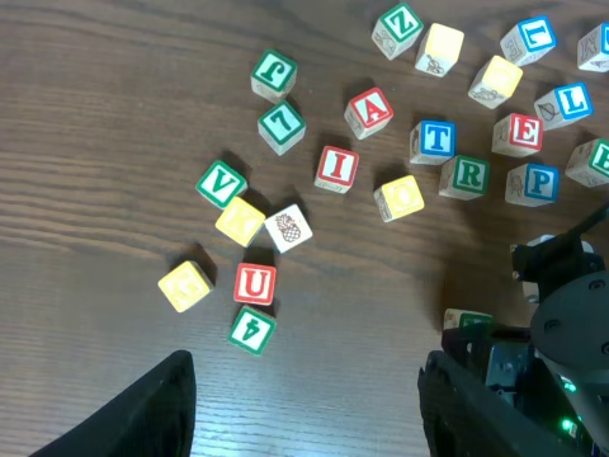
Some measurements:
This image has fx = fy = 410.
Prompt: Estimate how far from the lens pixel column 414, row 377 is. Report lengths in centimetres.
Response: 36.2 centimetres

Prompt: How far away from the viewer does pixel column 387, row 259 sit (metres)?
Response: 0.370 metres

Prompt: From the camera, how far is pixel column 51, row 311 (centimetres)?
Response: 34.4 centimetres

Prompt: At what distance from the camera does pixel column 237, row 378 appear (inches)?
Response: 13.8 inches

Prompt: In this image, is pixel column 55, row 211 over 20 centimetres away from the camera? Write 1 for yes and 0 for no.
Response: 1

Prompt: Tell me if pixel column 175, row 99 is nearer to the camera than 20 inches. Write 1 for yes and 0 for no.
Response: 1

